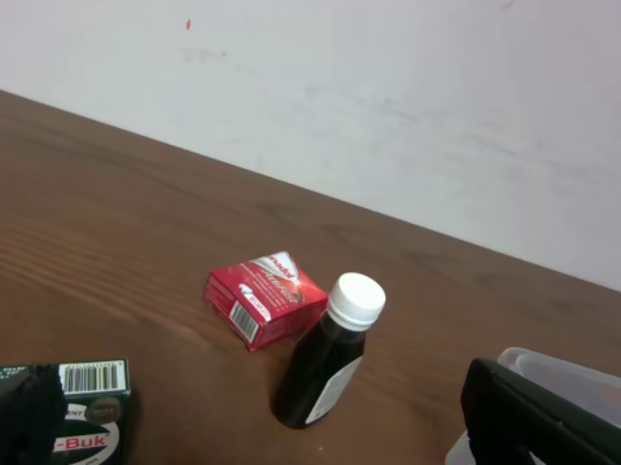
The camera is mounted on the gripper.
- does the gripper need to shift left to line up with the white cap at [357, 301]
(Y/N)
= N.
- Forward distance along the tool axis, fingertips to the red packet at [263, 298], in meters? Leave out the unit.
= 0.205
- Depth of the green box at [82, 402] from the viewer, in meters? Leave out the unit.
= 0.201
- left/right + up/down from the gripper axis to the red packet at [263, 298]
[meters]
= 0.008 right, then 0.119 down
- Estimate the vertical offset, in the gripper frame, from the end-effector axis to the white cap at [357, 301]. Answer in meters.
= 0.068 down
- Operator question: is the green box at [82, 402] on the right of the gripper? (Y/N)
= N.
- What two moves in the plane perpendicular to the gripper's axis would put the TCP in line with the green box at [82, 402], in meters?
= 0.081 left, then 0.088 down
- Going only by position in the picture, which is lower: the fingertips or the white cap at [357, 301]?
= The fingertips.
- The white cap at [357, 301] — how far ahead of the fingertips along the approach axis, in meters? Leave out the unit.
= 0.129
